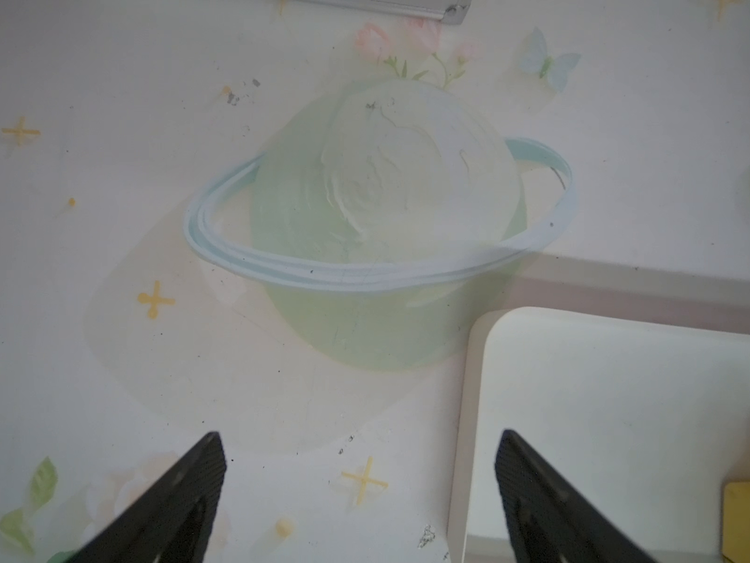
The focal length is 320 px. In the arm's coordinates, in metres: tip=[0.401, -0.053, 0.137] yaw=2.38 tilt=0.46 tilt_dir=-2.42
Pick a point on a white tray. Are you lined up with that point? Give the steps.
White tray: at (647, 407)
Where the gripper would land: (356, 348)
Gap right in the picture ≈ 0.215 m
Gap up in the picture ≈ -0.044 m
Picture right, in the arm's axes = (cos(yaw), sin(yaw)) = (cos(2.38), sin(2.38)) = (-0.724, 0.690)
Picture up, in the arm's axes = (-sin(yaw), cos(yaw)) = (-0.690, -0.724)
Move = gap right × picture right + gap up × picture up = 0.215 × (-0.724, 0.690) + (-0.044) × (-0.690, -0.724) = (-0.125, 0.180) m
New position = tip + move = (0.401, -0.053) + (-0.125, 0.180) = (0.276, 0.127) m
Length of the move = √((-0.125)² + 0.180²) = 0.219 m
Lined up (within 0.02 m)? 0.219 ≥ 0.02, so no
